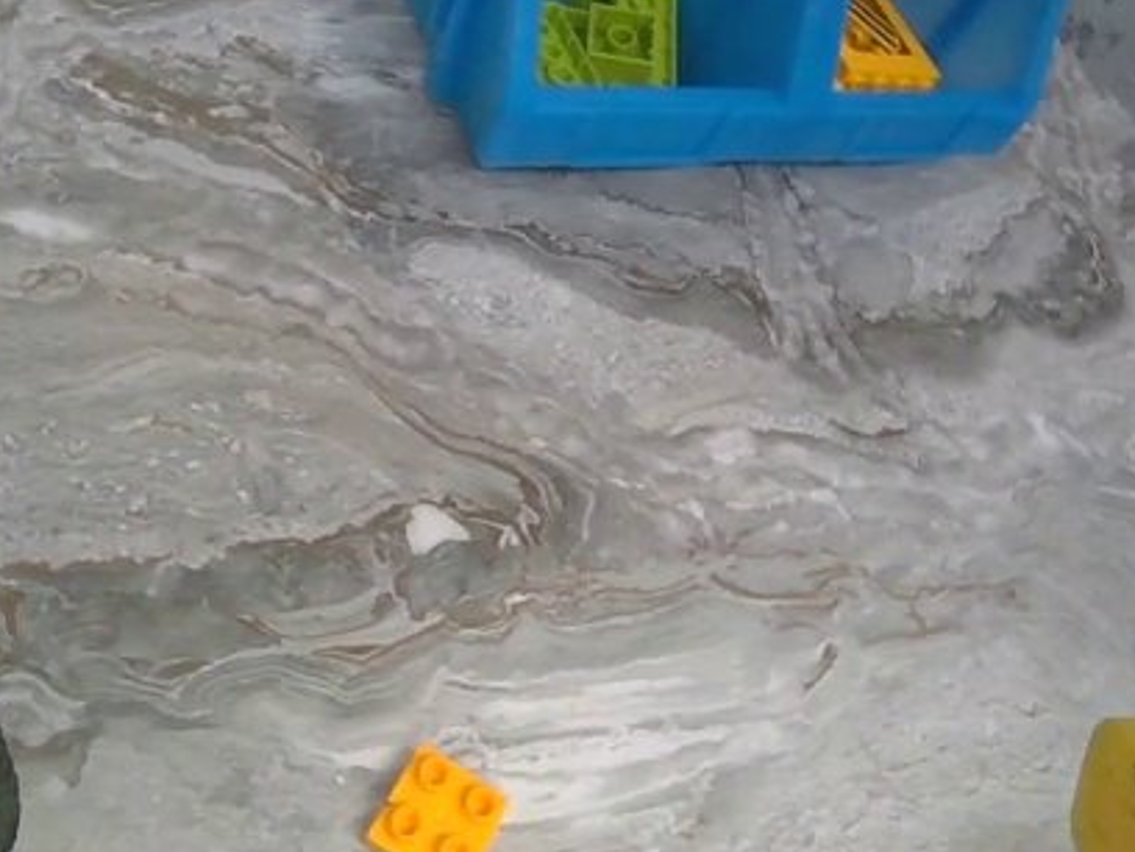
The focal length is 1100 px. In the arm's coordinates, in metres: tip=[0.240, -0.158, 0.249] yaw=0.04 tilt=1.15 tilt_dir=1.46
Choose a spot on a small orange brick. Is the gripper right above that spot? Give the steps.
Small orange brick: at (438, 819)
Where the gripper would land: below the picture
Offset right in the picture ≈ 0.044 m
Offset up in the picture ≈ 0.063 m
Picture right, in the arm's axes = (cos(yaw), sin(yaw)) = (cos(0.04), sin(0.04)) = (0.999, 0.040)
Picture up, in the arm's axes = (-sin(yaw), cos(yaw)) = (-0.040, 0.999)
Move = offset right × picture right + offset up × picture up = 0.044 × (0.999, 0.040) + 0.063 × (-0.040, 0.999) = (0.041, 0.065) m
Target = tip + move = (0.240, -0.158) + (0.041, 0.065) = (0.281, -0.093) m
Distance to move = √(0.041² + 0.065²) = 0.077 m
Lined up (within 0.02 m)? 0.077 ≥ 0.02, so no
